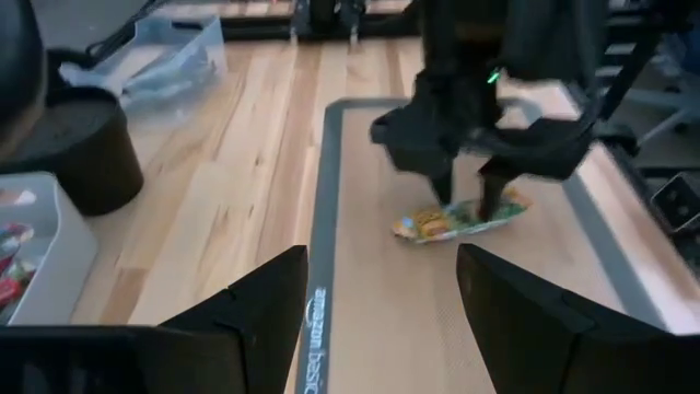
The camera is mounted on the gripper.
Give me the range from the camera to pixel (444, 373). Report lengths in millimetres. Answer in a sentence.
Pixel (444, 373) lies at roughly 271 mm from the camera.
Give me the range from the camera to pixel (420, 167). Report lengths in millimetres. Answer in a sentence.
Pixel (420, 167) lies at roughly 265 mm from the camera.
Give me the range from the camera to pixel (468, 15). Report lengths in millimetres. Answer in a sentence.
Pixel (468, 15) lies at roughly 212 mm from the camera.
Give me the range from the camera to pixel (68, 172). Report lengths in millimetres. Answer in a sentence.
Pixel (68, 172) lies at roughly 328 mm from the camera.
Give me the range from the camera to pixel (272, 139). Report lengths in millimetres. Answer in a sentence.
Pixel (272, 139) lies at roughly 461 mm from the camera.
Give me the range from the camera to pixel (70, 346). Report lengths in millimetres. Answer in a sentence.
Pixel (70, 346) lies at roughly 35 mm from the camera.
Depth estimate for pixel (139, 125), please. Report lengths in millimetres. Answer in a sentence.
Seen from the camera, pixel (139, 125) lies at a depth of 490 mm.
